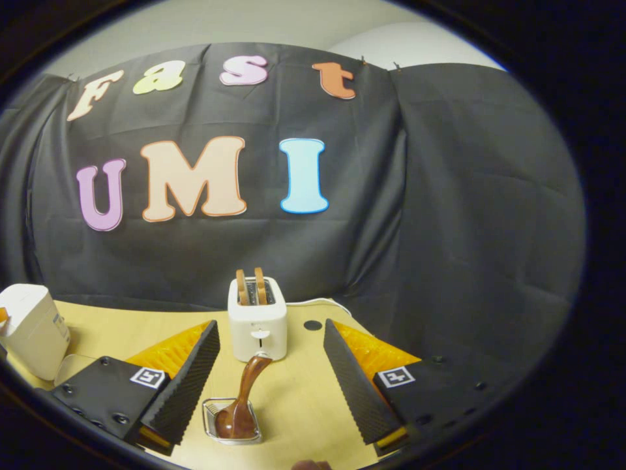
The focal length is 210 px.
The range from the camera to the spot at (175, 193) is 60.8 centimeters.
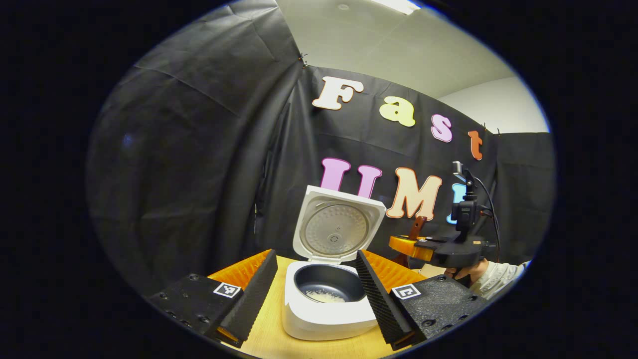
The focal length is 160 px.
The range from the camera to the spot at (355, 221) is 41.6 centimeters.
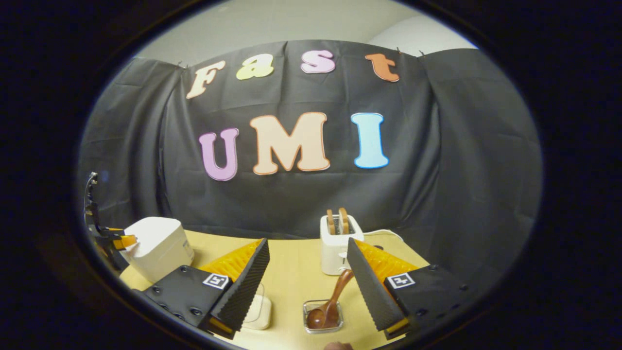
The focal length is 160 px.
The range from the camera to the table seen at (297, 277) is 44.3 centimeters.
